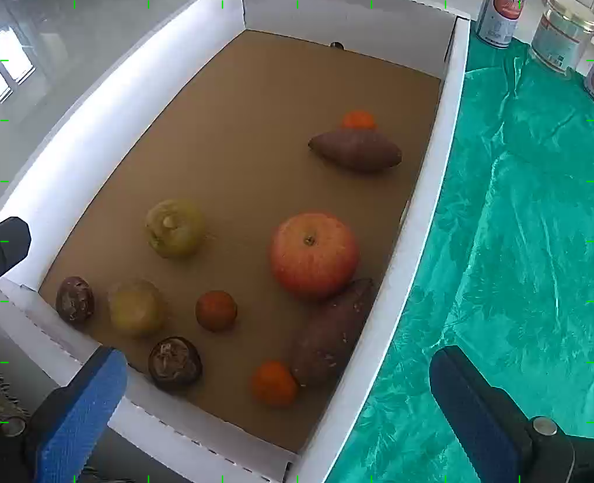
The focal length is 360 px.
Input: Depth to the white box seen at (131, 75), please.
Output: 28.2 cm
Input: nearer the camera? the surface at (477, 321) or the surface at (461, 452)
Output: the surface at (461, 452)
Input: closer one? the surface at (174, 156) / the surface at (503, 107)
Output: the surface at (174, 156)
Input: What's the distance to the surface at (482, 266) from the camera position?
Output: 30.7 cm
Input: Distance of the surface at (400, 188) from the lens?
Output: 31.1 cm
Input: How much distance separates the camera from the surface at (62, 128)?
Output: 23.9 cm
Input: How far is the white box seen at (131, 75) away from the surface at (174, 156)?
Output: 9.1 cm
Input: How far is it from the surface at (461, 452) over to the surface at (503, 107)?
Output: 40.9 cm
